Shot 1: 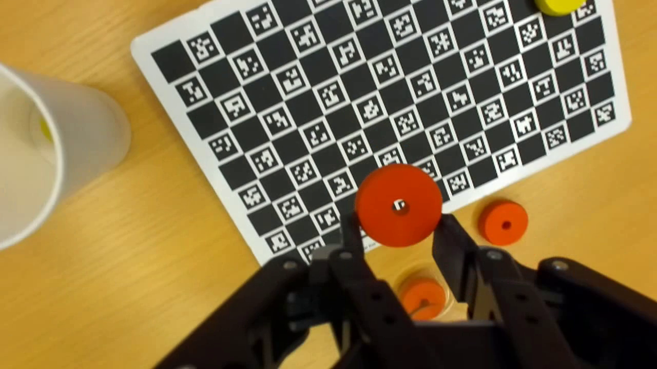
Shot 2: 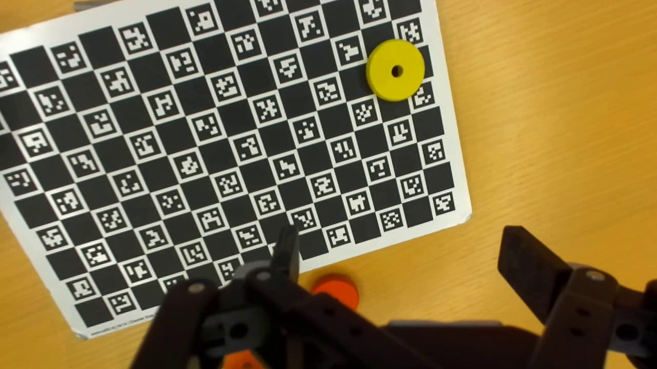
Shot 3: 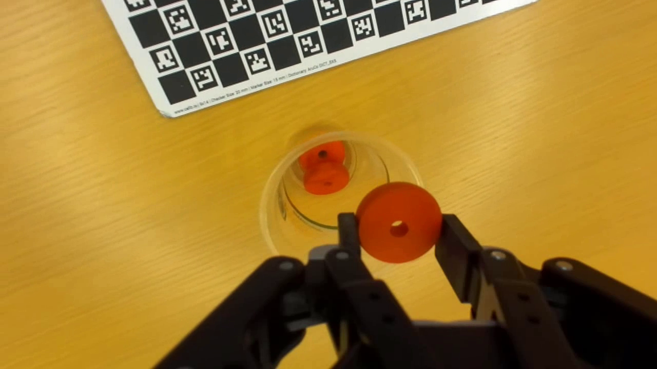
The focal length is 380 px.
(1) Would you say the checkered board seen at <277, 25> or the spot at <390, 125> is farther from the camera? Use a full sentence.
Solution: Looking at the checkered board seen at <277, 25> and the spot at <390, 125>, the one further back is the spot at <390, 125>.
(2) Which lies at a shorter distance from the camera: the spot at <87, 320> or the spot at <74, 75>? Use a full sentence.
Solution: When the spot at <87, 320> and the spot at <74, 75> are compared by distance to the camera, the closer is the spot at <74, 75>.
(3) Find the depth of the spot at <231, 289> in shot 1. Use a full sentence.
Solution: Relative to the camera, the spot at <231, 289> in shot 1 sits at a depth of 29 centimeters.
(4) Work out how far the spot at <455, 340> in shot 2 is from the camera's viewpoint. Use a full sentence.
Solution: The distance from the camera to the spot at <455, 340> in shot 2 comes out to 9 centimeters.
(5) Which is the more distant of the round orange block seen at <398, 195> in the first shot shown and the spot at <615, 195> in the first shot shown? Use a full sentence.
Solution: Given the round orange block seen at <398, 195> in the first shot shown and the spot at <615, 195> in the first shot shown, the farther one from the lens is the spot at <615, 195> in the first shot shown.
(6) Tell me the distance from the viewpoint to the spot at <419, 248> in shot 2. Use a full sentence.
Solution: Seen from the camera, the spot at <419, 248> in shot 2 lies at a depth of 29 centimeters.
